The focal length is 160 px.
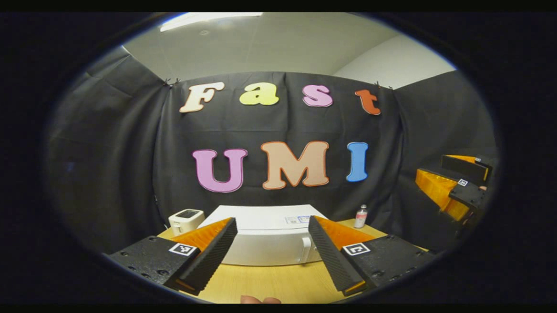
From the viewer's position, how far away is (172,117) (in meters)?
0.689

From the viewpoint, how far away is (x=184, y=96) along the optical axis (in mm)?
700

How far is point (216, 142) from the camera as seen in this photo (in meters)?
0.712

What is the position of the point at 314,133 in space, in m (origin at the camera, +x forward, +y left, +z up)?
(0.753, -0.184, 0.133)

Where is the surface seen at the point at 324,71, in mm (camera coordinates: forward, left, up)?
(1653, -617, 1271)

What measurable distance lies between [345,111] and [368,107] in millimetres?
192

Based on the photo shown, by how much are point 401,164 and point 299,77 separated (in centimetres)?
83.6

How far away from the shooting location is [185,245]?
0.061 metres

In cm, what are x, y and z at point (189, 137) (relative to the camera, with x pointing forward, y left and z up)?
(69.7, 46.8, 11.6)

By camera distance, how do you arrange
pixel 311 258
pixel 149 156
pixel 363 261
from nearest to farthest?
pixel 363 261 < pixel 311 258 < pixel 149 156

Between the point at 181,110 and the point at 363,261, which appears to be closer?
the point at 363,261

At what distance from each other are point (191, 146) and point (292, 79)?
68.5cm

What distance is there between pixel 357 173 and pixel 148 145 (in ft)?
3.891

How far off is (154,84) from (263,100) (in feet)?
2.390

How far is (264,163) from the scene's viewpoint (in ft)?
2.392

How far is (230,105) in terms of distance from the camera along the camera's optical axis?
724 mm

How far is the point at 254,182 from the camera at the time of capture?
72.2 cm

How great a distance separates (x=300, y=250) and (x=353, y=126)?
74.8 centimetres

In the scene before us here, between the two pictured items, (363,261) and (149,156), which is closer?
(363,261)

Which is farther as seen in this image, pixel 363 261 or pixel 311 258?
pixel 311 258

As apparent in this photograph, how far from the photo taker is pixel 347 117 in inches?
30.68

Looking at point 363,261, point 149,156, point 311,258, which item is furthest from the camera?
point 149,156

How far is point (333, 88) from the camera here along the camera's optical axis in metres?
0.781
